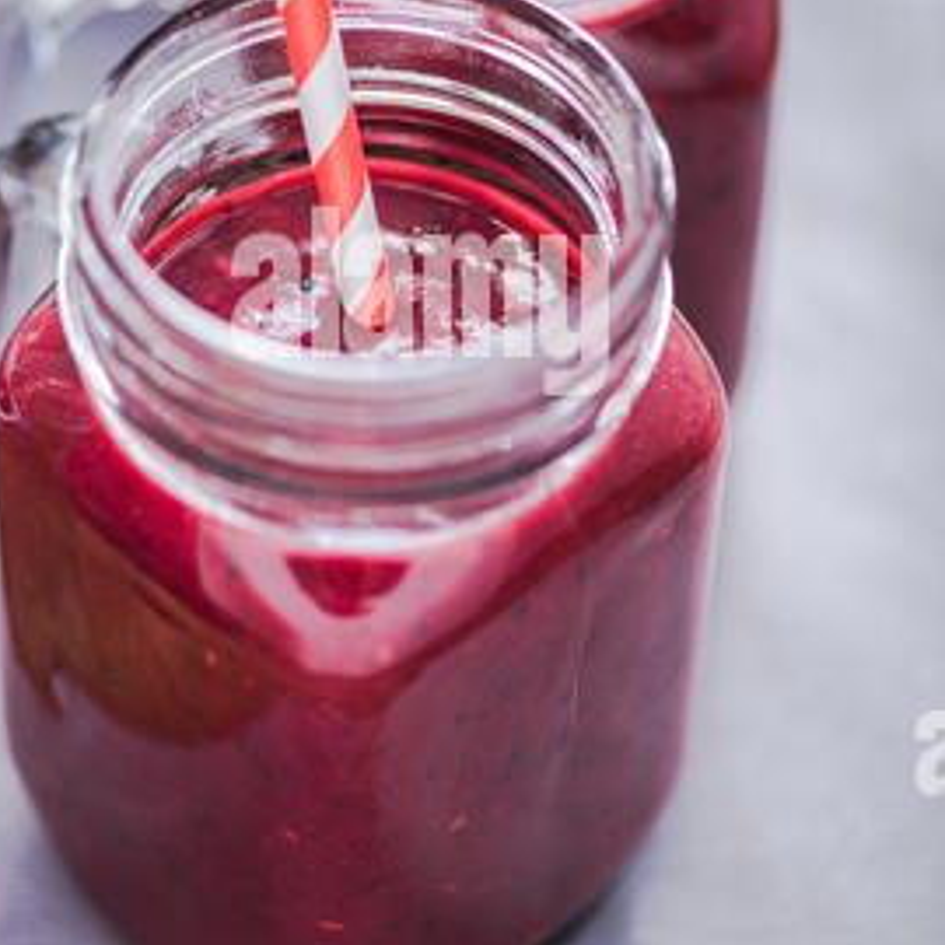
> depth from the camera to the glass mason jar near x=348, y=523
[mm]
It's roughly 449 mm from the lens.
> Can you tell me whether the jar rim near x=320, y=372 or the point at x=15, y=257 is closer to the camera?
The jar rim near x=320, y=372 is closer.
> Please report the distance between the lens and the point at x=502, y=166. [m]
The point at x=502, y=166 sits about 0.488 m away.
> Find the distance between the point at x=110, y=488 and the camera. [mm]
Around 462 mm.
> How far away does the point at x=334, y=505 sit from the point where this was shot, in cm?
Its depth is about 44.4 cm.
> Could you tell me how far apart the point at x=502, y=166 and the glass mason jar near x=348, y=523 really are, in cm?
Roughly 6.1 cm.
